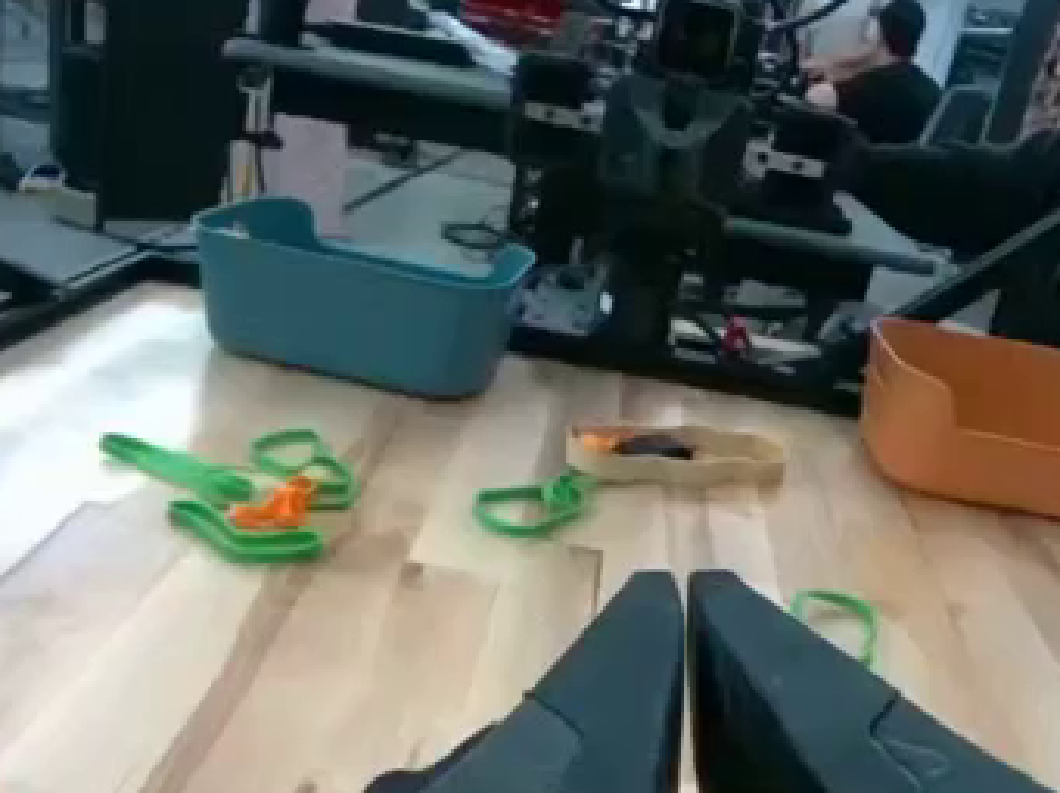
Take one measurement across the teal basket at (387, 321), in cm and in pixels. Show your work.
Real span ≈ 18.8 cm
Edge pixels: (203, 266), (508, 328)
Span in pixels = sqrt((508 - 203)^2 + (328 - 266)^2) = 311 px
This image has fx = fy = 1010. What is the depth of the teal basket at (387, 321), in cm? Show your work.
Distance = focal length * real span / span in pixels = 1010 * 18.8 / 311 = 61.1 cm
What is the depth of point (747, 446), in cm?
64.2
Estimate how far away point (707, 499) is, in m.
0.572
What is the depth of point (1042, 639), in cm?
49.2
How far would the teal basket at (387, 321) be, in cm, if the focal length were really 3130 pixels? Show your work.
Distance = focal length * real span / span in pixels = 3130 * 18.8 / 311 = 189.2 cm
